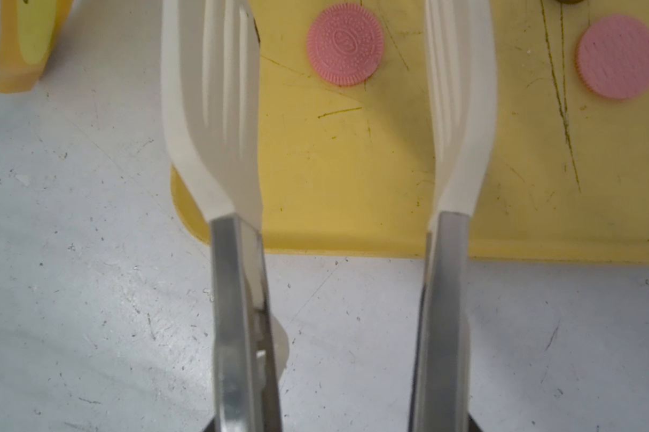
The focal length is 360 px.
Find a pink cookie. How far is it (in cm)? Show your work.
Pixel: (617, 50)
Edge pixels: (618, 15), (618, 100)
Apparent span = 100 - 15 = 85 px
True span ~ 4.4 cm
Distance from the camera = focal length * true span / apparent span = 360 * 4.4 / 85 = 18.6 cm
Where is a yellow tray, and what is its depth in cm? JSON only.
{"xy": [635, 183], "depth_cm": 19.8}
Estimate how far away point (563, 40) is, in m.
0.20
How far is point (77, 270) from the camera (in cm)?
20.3
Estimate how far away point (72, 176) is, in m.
0.20
